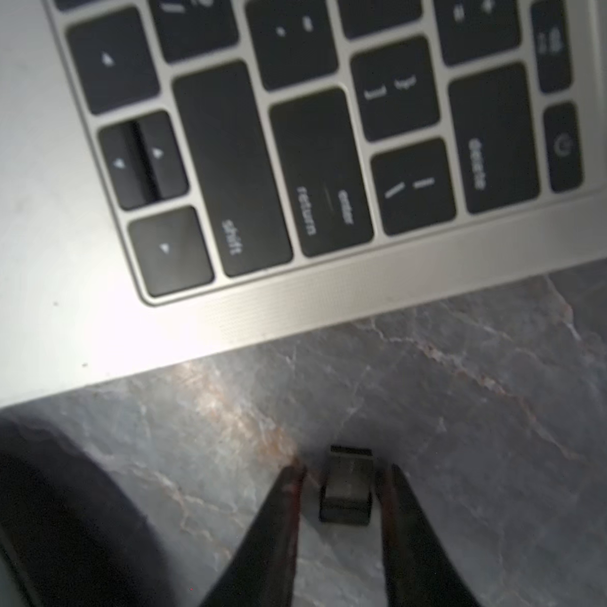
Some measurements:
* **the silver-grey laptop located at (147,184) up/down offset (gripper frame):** up 8 centimeters
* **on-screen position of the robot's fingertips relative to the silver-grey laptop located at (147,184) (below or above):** below
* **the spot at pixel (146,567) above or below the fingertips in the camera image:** below
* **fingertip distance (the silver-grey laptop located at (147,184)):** 9 centimeters
